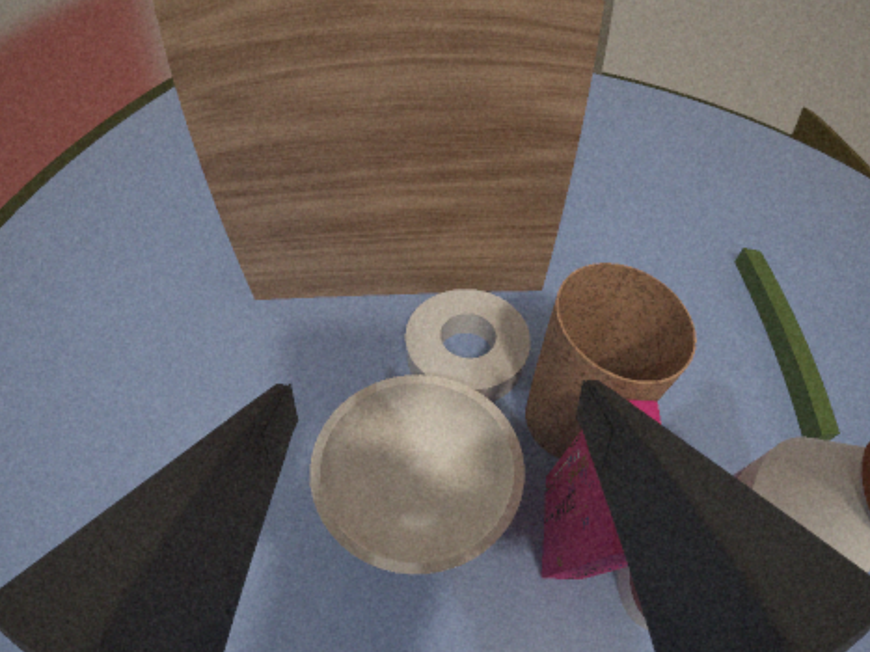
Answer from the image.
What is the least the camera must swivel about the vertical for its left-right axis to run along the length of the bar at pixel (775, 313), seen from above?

84 deg

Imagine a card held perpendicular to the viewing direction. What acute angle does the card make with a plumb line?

52 deg

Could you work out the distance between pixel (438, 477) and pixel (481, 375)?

6cm

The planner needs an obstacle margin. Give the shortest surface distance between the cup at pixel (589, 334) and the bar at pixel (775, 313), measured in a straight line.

15cm

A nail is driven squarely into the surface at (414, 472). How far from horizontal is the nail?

90 deg

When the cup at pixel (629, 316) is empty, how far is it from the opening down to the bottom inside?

8cm

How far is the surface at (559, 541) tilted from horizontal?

90 deg

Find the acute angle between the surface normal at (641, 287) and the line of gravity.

89 deg

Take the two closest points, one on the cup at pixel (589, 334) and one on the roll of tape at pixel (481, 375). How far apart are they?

1cm

